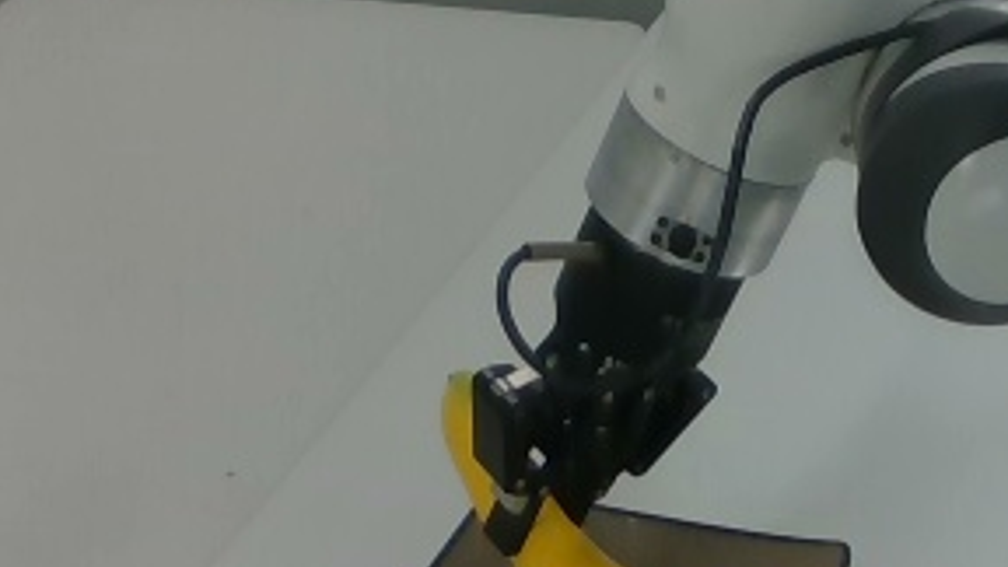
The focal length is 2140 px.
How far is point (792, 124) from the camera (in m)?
0.851
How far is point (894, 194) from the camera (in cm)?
78.5
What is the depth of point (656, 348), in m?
0.912
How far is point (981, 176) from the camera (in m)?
0.766
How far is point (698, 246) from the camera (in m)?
0.876
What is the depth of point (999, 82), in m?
0.771
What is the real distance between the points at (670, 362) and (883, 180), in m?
0.163
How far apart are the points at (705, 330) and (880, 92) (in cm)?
14.1
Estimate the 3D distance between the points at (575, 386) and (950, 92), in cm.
23.2
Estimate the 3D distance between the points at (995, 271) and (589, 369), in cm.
21.5
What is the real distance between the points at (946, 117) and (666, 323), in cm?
17.7
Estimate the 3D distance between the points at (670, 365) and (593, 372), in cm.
3.7
